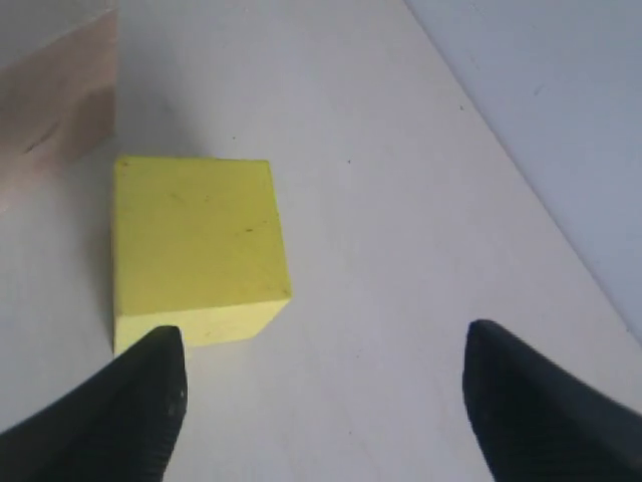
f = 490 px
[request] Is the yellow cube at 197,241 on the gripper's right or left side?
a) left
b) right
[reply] a) left
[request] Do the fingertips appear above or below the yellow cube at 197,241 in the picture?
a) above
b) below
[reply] b) below
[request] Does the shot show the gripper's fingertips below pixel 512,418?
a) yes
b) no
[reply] b) no
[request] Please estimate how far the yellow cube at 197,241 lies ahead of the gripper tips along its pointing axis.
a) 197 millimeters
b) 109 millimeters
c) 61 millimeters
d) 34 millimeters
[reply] c) 61 millimeters
